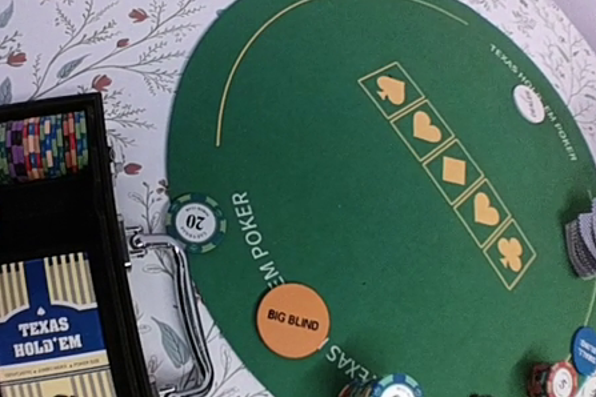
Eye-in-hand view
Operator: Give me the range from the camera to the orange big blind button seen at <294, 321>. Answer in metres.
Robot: 0.285 m
